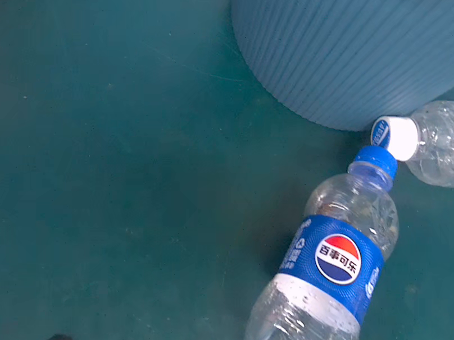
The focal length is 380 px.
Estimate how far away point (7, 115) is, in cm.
24.4
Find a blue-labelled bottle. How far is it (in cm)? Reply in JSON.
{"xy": [309, 310], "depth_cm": 20.1}
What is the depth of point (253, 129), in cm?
28.9
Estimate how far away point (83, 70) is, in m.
0.268
